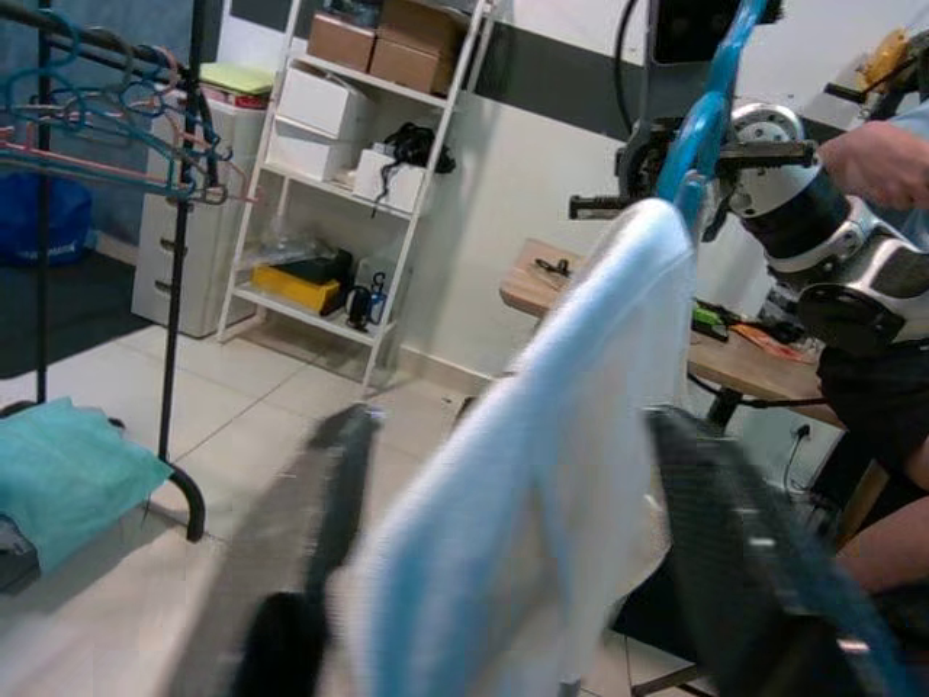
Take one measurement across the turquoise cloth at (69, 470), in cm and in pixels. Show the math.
Physical span ≈ 24.0 cm
Edges: (24, 411), (110, 525)
Apparent span = √((110 - 24)² + (525 - 411)²) = 143 px
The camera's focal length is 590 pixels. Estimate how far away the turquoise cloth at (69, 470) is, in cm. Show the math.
Depth = focal length × physical span / apparent span = 590 × 24.0 / 143 = 99.0 cm
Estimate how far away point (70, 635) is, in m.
0.908
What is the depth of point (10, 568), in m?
0.941
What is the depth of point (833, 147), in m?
0.802
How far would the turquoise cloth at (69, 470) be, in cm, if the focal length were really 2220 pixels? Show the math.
Depth = focal length × physical span / apparent span = 2220 × 24.0 / 143 = 372.6 cm
